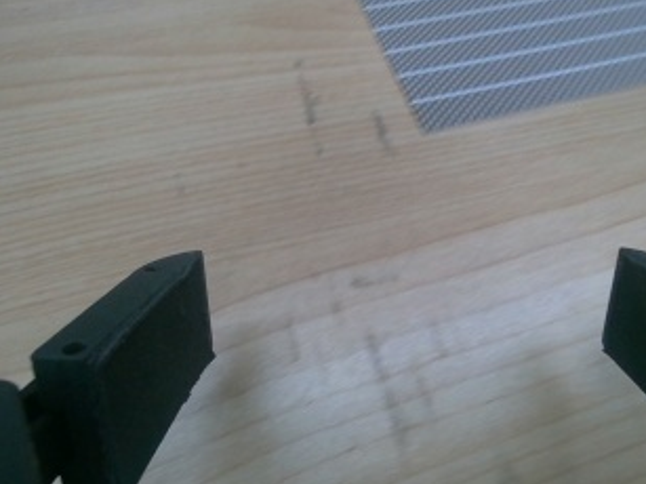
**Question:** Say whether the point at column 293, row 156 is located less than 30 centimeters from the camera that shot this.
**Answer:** yep

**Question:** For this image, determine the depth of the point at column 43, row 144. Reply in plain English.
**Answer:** From where the picture was taken, the point at column 43, row 144 is about 15.2 centimeters away.

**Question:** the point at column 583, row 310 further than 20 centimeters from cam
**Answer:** nope

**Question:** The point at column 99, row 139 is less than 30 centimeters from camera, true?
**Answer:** yep

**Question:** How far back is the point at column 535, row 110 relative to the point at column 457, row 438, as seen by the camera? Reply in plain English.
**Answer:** From the viewpoint, the point at column 535, row 110 is farther than the point at column 457, row 438 by approximately 4.1 centimeters.

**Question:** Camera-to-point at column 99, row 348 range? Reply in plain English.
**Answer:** The z-distance from the camera to the point at column 99, row 348 is 6.3 centimeters.

